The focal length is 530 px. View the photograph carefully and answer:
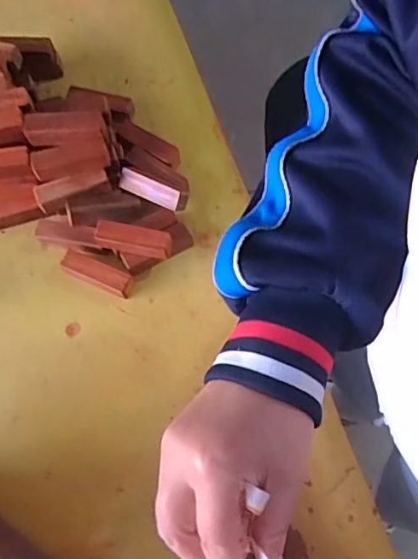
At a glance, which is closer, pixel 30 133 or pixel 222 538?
pixel 222 538

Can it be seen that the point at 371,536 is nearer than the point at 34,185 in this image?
Yes

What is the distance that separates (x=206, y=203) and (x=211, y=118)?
126 millimetres

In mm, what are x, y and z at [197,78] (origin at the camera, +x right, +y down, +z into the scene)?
(-11, -246, 707)

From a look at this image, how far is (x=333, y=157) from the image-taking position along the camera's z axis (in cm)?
29.3

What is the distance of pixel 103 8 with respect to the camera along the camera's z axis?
2.409ft

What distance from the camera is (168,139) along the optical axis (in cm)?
66.7

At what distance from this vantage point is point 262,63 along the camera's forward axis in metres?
1.967

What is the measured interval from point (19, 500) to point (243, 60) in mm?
1756

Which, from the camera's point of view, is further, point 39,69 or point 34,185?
point 39,69

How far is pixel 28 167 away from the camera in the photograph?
600 millimetres

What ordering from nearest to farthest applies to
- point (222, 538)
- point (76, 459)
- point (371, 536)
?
1. point (222, 538)
2. point (371, 536)
3. point (76, 459)

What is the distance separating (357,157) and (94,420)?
390 mm

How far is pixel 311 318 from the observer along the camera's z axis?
279mm

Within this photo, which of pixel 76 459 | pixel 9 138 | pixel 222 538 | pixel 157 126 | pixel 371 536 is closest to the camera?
pixel 222 538

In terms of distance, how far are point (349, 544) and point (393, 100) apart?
39.9 cm

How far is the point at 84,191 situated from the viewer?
60.8 cm

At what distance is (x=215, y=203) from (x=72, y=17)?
0.317 m

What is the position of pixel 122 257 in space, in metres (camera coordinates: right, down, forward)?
(-0.092, -0.021, 0.598)

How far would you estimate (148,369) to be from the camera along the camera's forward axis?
566 millimetres

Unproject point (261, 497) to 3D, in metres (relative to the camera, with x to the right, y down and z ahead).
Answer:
(0.024, 0.099, 0.233)

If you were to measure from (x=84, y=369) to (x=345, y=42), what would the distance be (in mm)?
401

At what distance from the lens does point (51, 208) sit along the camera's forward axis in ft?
2.009
